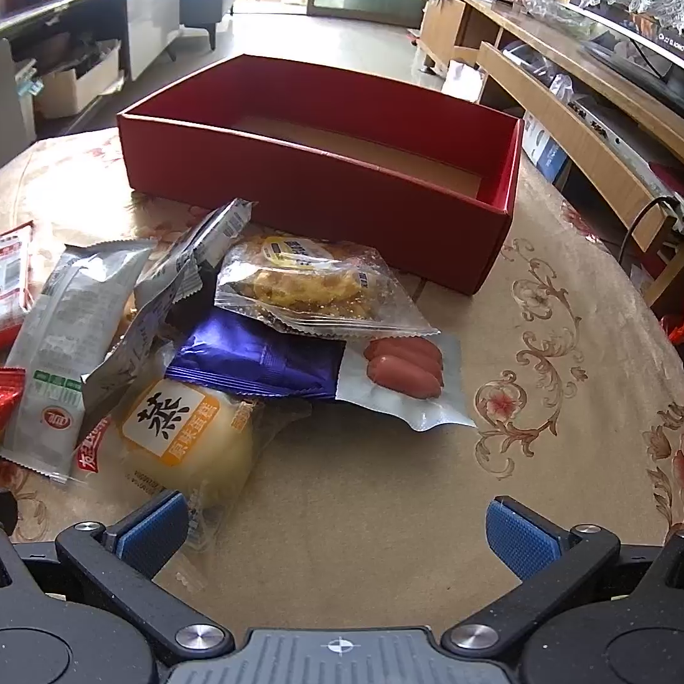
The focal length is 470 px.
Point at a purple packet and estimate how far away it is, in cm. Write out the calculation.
Position in the image: (232, 352)
Endpoints: (186, 341), (337, 377)
Span in pixels = sqrt((337 - 186)^2 + (377 - 341)^2) = 155 px
True span: about 7.1 cm
Depth = focal length * true span / span in pixels = 470 * 7.1 / 155 = 21.5 cm
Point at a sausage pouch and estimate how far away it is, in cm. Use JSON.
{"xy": [356, 389], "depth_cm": 20.9}
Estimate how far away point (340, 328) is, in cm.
21.9
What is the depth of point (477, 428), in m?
0.242
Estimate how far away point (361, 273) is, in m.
0.227
